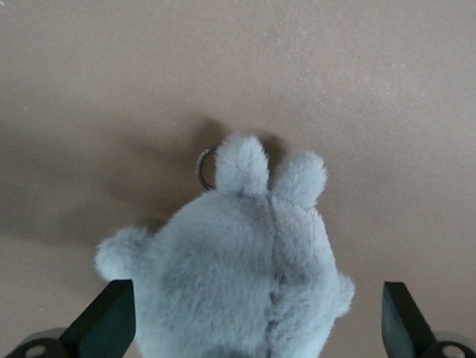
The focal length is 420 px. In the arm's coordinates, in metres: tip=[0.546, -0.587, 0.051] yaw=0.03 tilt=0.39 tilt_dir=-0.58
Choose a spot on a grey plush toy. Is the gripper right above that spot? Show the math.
Grey plush toy: at (239, 283)
Spot straight below the gripper: (258, 305)
Offset right in the picture: about -0.008 m
Offset up in the picture: about 0.015 m
Picture right, in the arm's axes = (cos(yaw), sin(yaw)) = (cos(0.03), sin(0.03)) = (1.000, 0.030)
Picture up, in the arm's axes = (-sin(yaw), cos(yaw)) = (-0.030, 1.000)
Move = offset right * picture right + offset up * picture up = -0.008 * (1.000, 0.030) + 0.015 * (-0.030, 1.000) = (-0.008, 0.015) m
Target = tip + move = (0.546, -0.587) + (-0.008, 0.015) = (0.538, -0.572) m
Length of the move = sqrt((-0.008)^2 + 0.015^2) = 0.017 m
Lined up (within 0.02 m)? 0.017 < 0.02, so yes
